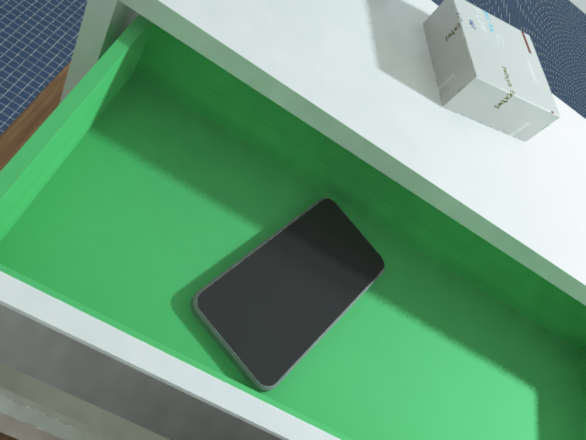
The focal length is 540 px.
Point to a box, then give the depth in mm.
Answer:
(488, 71), 403 mm

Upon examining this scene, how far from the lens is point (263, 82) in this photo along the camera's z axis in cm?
33.7

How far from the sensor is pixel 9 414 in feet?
1.44

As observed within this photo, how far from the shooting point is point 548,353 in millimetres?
483

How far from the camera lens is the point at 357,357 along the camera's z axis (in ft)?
1.24

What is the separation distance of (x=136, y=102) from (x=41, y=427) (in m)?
0.28

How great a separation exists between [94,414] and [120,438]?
0.04m

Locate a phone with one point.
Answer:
(287, 292)

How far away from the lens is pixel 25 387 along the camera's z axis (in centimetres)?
51.8

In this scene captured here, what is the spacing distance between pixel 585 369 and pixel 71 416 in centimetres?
48.1

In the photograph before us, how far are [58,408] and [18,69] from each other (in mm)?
1426

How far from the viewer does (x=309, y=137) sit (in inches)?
15.82

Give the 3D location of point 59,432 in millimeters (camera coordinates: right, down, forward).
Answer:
(-193, 175, 450)

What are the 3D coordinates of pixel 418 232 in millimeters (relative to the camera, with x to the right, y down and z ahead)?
(104, 10, 447)

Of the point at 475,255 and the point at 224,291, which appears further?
the point at 475,255

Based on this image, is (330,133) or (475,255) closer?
(330,133)

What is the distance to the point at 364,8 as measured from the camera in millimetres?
428

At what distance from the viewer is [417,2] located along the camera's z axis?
47.9 cm

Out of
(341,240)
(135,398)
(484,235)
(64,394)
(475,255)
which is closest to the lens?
(135,398)
